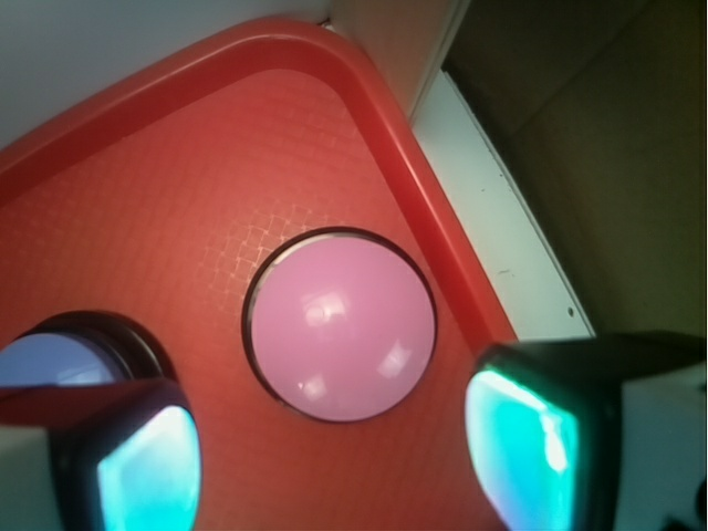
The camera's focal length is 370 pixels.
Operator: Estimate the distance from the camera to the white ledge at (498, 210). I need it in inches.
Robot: 7 in
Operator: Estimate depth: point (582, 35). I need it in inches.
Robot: 5 in
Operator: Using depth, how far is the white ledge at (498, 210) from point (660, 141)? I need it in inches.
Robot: 3 in
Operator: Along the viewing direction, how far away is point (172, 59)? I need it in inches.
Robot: 7 in
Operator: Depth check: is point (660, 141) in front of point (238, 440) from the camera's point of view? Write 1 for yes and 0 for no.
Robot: 1
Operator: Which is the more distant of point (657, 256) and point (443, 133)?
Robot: point (443, 133)
